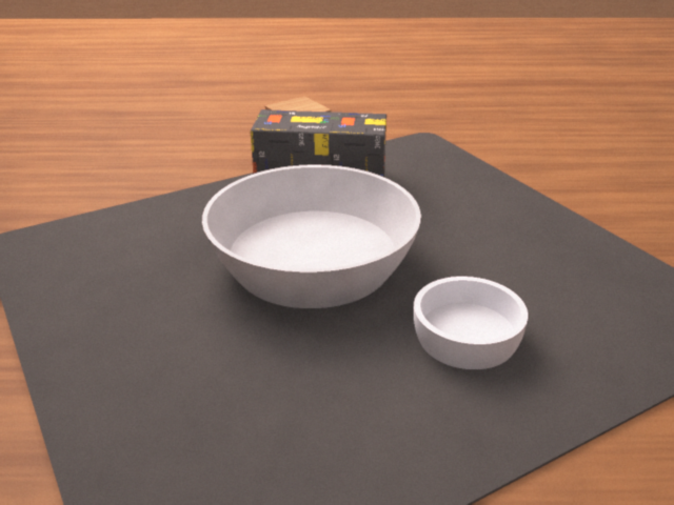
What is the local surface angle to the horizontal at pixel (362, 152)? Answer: approximately 90°
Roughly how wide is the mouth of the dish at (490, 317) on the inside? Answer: approximately 2.1 inches
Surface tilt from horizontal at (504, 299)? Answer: approximately 86°
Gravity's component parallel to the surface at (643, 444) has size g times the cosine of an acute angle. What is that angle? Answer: approximately 90°
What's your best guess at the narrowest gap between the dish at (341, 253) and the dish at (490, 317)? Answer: approximately 0.9 inches
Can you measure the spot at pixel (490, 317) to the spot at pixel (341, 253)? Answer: approximately 4.1 inches
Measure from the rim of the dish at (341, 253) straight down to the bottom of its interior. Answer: approximately 1.1 inches
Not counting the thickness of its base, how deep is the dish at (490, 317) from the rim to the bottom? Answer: approximately 0.6 inches
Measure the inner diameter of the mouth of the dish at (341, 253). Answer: approximately 5.0 inches
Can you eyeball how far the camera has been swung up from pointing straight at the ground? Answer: approximately 58°
